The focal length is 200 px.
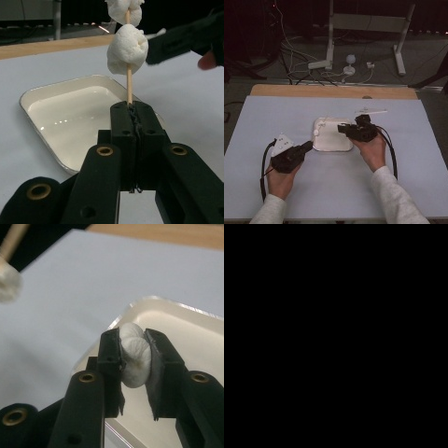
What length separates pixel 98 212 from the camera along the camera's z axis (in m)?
0.046

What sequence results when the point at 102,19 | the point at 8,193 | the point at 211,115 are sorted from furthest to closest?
the point at 102,19 → the point at 211,115 → the point at 8,193

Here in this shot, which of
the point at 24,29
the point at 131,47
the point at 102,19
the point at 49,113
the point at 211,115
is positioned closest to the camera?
the point at 131,47

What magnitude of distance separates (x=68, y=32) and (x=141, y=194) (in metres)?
2.227

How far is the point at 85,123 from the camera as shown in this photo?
0.870 ft

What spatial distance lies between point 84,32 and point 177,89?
6.900 ft

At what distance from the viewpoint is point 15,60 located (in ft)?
1.173

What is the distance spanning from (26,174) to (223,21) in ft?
0.707

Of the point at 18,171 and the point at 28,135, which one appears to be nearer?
the point at 18,171

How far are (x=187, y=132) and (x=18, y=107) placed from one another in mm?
238

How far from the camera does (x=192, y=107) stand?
0.343m

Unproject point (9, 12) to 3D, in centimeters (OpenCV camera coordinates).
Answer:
(-76.2, -74.0, 149.2)

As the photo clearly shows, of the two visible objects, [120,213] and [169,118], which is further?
[169,118]

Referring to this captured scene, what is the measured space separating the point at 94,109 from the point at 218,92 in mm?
260

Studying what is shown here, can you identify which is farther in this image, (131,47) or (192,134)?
(192,134)

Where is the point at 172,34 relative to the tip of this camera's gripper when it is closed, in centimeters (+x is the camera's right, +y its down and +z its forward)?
(4.4, -7.5, 6.4)

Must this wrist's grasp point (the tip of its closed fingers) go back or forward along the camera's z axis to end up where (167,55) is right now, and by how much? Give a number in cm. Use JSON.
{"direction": "forward", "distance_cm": 7.4}

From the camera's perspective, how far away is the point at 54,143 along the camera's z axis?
0.760 feet

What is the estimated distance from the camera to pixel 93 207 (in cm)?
4.7

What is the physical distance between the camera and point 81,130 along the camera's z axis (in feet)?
0.836

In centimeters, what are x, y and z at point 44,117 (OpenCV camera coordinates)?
(-8.8, 0.7, 26.1)

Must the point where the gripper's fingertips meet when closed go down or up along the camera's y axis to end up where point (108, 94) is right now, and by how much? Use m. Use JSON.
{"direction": "up", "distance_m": 0.035}

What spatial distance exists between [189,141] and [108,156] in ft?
0.772

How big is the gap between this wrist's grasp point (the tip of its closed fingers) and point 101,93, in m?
0.214

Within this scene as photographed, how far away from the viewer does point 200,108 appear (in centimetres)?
34.4

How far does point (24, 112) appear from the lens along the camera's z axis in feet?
0.777

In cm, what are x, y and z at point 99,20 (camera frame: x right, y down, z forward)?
(-15.4, -111.2, 244.5)
